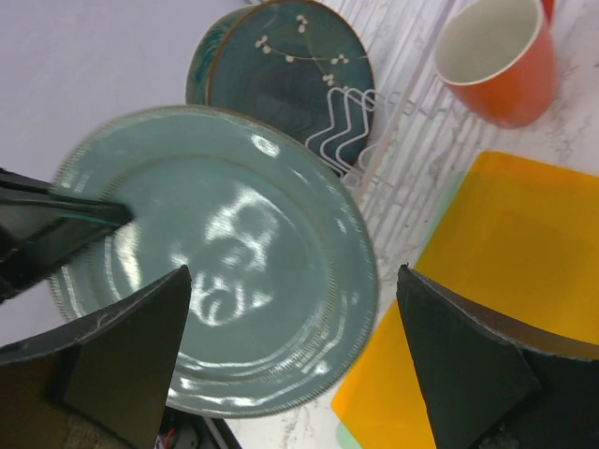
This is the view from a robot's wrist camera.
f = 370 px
What's the camera's distance to the surface at (111,194)? In inches, please. Answer in JSON.

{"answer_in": 8.9}

Looking at this photo, would you say the surface at (586,180) is nearer to the camera than the surface at (135,28)? Answer in JSON.

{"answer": true}

From where this photo was taken, how far away is the surface at (162,285)? In inches, please. Answer in JSON.

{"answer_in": 4.8}

